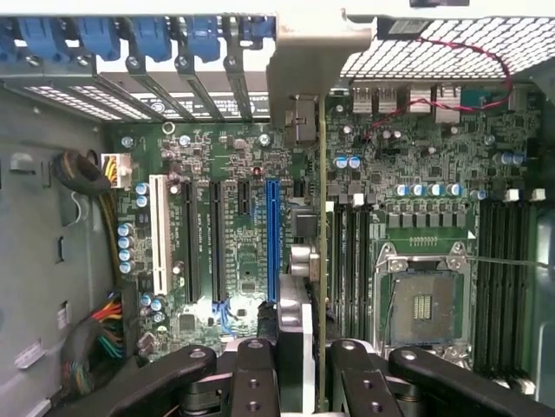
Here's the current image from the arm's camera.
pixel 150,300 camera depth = 24.9 cm.
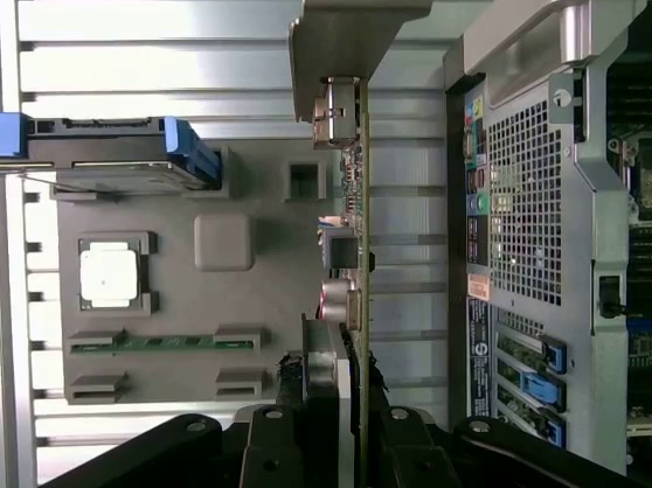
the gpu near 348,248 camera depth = 13.5 cm.
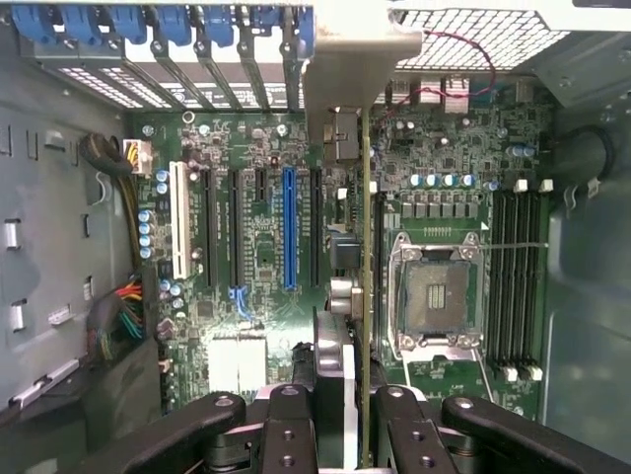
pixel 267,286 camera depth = 30.1 cm.
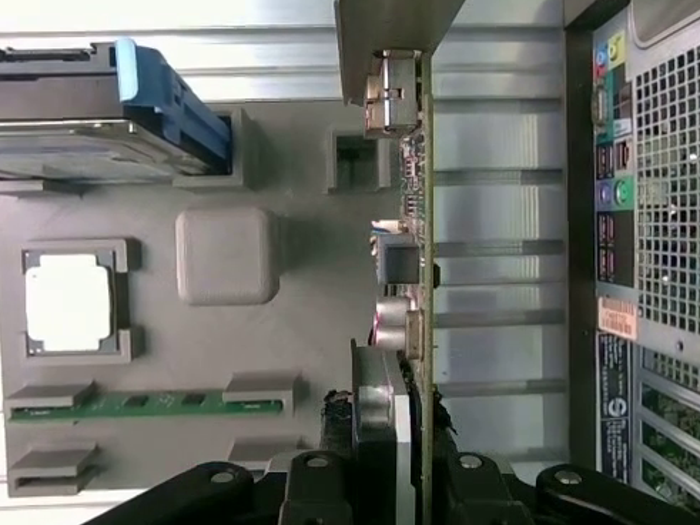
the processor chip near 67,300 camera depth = 28.6 cm.
